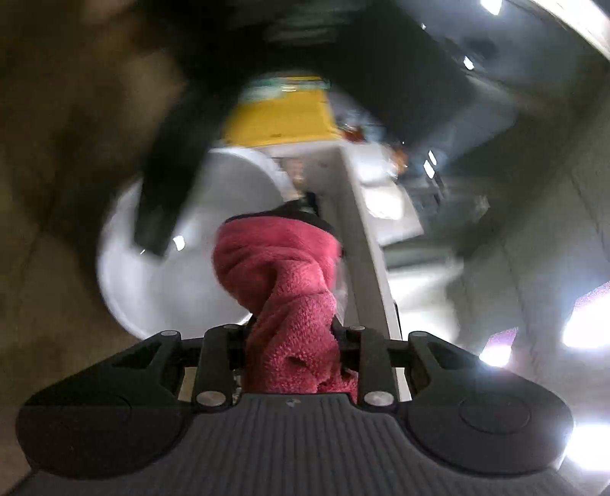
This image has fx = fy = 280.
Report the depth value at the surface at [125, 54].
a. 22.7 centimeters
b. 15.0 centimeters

b

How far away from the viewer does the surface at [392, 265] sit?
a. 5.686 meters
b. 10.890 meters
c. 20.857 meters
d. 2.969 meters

d

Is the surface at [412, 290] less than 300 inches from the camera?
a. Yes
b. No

a

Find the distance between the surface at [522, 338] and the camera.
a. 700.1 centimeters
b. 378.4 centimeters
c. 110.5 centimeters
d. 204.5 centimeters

d

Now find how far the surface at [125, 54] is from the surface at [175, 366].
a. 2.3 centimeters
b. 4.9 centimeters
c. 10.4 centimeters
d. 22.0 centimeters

d

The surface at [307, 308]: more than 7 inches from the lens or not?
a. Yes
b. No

b

